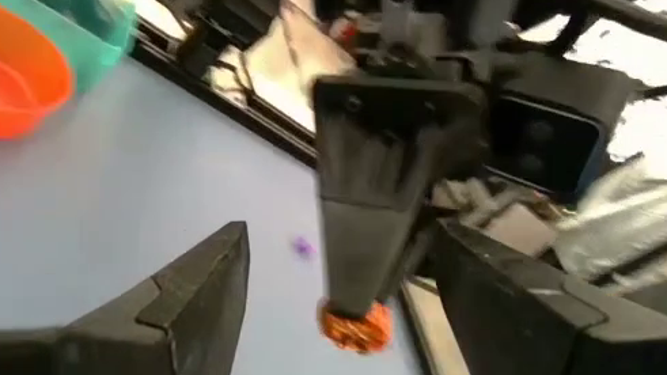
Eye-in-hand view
### I want the one farther from the camera, the point at column 443, row 55 or the point at column 53, row 105.
The point at column 53, row 105

### I want the one farther from the camera, the point at column 519, row 148 or the point at column 0, row 129.
The point at column 0, row 129

### I want the one farther from the camera, the point at column 44, row 65 or the point at column 506, row 314.
The point at column 44, row 65

### Please compute the straight-line distance between the point at column 53, row 105 and the point at column 506, row 314.
34.8 centimeters

### Estimate the camera's range to the point at column 625, row 11.
17.4 centimeters

### How far is the point at column 519, row 148 away from the point at column 443, row 55?
5.5 centimeters

